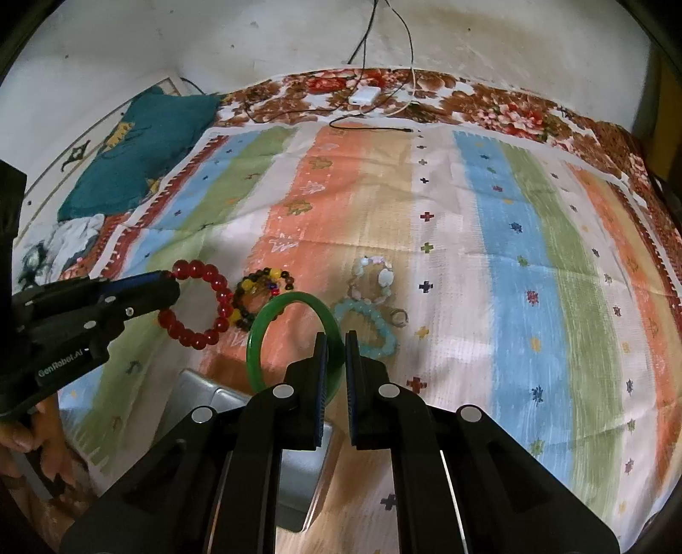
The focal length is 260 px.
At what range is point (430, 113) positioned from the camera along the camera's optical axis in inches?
22.79

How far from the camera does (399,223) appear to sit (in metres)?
0.35

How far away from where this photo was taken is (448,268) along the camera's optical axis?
0.981ft

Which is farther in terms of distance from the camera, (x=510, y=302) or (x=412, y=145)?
(x=412, y=145)

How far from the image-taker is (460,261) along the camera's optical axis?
0.987 feet

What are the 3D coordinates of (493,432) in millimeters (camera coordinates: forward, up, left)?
(55, -44, -43)

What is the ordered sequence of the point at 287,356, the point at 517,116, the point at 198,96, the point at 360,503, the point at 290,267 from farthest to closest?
the point at 198,96, the point at 517,116, the point at 290,267, the point at 287,356, the point at 360,503

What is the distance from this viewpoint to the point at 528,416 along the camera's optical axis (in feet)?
0.61

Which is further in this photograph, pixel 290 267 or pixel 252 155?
pixel 252 155

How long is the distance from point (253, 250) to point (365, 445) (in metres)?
0.33

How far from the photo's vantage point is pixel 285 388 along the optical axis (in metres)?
0.08

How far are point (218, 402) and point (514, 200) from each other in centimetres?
49.4

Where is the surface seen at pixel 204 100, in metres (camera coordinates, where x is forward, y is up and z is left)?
(0.690, 0.646, 0.490)

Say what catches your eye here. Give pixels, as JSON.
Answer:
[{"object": "bracelet", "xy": [196, 304]}, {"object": "grey metal tray", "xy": [222, 404]}, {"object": "small ring", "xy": [398, 316]}, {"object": "green bangle", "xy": [269, 315]}]

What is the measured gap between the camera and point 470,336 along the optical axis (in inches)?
9.77

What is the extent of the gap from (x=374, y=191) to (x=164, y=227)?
15.67 inches

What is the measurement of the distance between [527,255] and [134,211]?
785mm

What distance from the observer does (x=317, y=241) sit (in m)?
0.35
